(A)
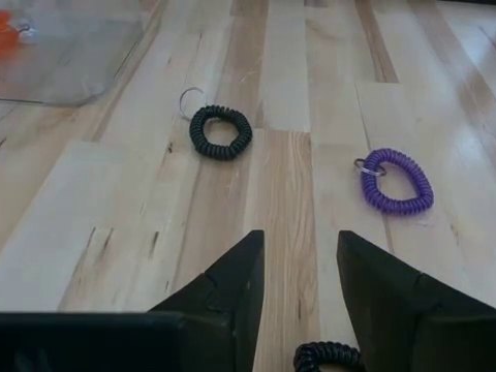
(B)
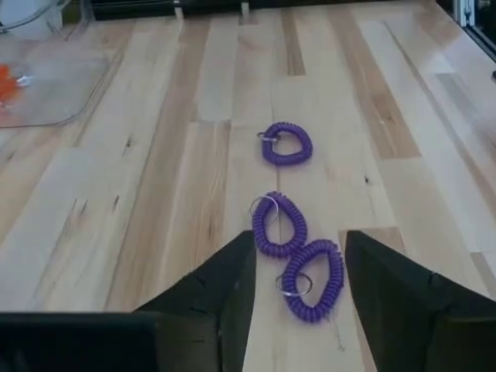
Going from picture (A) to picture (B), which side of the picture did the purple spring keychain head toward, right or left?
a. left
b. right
a
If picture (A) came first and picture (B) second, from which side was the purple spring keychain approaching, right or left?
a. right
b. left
a
